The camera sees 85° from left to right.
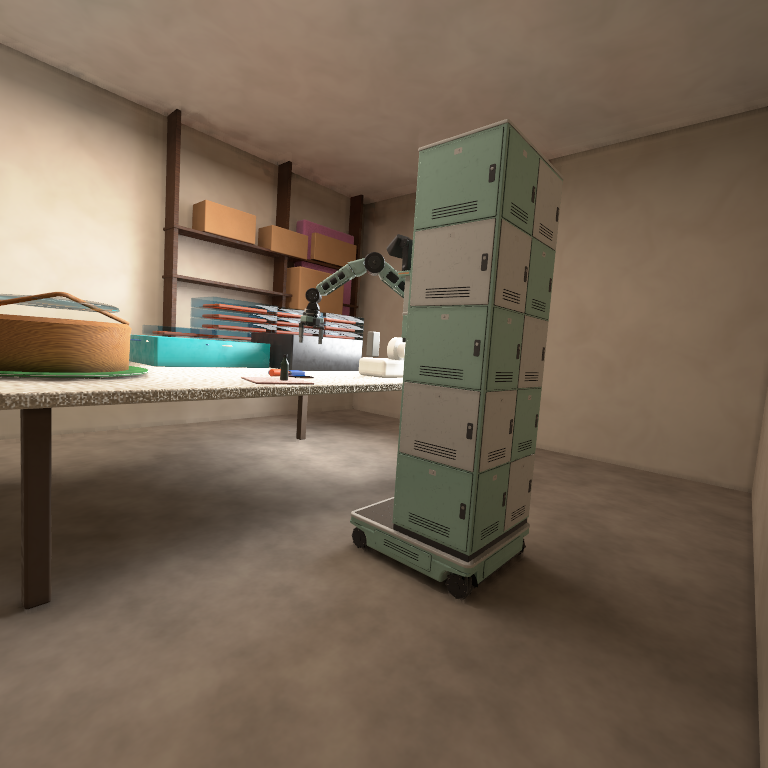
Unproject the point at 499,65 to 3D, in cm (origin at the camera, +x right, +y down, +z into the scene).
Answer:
(80.9, -223.0, 289.8)

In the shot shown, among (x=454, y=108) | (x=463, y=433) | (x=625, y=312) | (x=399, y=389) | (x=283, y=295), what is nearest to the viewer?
(x=463, y=433)

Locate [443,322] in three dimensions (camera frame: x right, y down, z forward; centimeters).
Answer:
(22.5, -23.3, 156.6)

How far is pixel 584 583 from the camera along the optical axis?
1742 mm

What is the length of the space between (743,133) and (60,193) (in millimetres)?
5455

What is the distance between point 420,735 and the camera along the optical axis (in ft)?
3.286

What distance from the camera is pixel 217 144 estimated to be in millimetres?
4269

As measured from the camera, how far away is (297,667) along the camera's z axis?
1.185 metres

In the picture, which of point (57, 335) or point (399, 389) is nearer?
point (57, 335)

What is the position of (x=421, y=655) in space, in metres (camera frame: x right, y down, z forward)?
(0.115, 0.830, 1.265)

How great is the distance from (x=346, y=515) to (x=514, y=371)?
1.234 meters

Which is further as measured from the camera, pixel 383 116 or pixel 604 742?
pixel 383 116

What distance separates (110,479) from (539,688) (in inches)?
100.99

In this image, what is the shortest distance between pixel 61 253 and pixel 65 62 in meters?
1.437

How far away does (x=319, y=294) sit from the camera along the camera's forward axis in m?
2.023

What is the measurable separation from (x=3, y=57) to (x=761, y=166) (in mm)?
5732

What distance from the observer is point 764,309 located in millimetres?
3166

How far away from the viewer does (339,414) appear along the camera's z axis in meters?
5.576

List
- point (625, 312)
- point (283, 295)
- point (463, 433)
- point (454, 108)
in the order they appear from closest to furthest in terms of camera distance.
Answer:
point (463, 433)
point (454, 108)
point (625, 312)
point (283, 295)

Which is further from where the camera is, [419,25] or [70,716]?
[419,25]

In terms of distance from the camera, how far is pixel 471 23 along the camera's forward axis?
2547 mm

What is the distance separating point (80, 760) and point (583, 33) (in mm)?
3905

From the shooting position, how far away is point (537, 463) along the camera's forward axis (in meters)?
3.694
